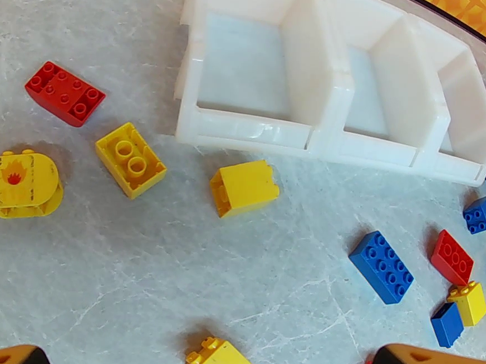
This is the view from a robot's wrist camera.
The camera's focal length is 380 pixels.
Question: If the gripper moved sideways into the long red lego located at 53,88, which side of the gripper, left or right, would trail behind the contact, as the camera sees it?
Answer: Right

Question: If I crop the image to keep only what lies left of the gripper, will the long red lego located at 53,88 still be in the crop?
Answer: Yes

